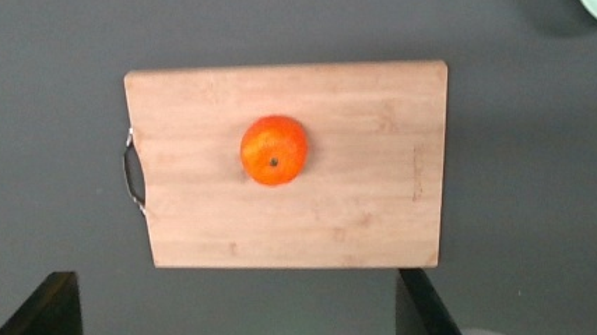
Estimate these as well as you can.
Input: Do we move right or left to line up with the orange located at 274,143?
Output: right
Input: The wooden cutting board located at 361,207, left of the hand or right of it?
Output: right
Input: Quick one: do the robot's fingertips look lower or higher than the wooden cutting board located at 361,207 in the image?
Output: lower
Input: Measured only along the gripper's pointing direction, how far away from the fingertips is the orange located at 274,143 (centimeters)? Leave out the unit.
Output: 35.6
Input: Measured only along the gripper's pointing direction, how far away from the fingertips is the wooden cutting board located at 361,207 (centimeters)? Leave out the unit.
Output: 42.2
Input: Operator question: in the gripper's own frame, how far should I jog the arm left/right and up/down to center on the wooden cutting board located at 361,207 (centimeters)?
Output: right by 10.5 and down by 9.2
